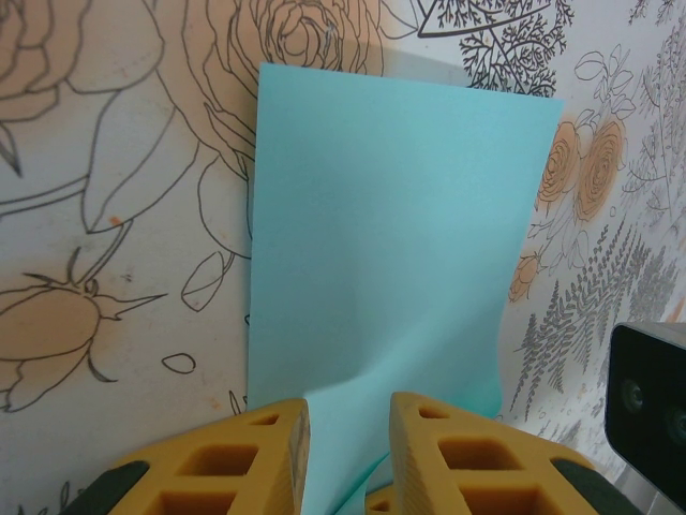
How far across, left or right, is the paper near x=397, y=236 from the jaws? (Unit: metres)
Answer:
right: 0.01
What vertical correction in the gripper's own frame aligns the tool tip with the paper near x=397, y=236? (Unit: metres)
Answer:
up: 0.04
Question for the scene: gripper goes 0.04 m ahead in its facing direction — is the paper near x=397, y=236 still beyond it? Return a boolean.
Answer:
false
